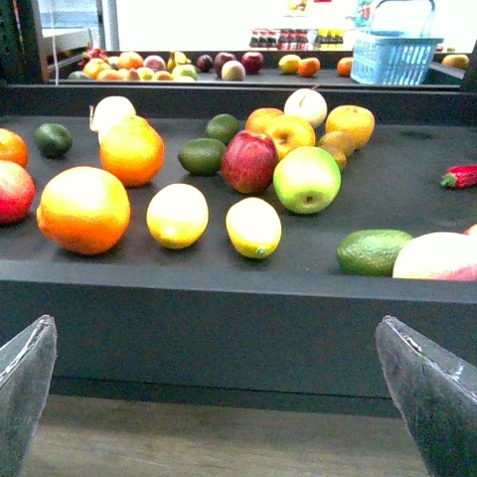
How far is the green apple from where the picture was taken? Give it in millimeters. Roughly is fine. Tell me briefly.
Estimated at 495 millimeters.
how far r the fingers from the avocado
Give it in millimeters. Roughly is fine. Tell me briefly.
Around 323 millimeters, I'd say.
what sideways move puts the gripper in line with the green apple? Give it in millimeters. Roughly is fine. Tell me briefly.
147 millimeters right, roughly.
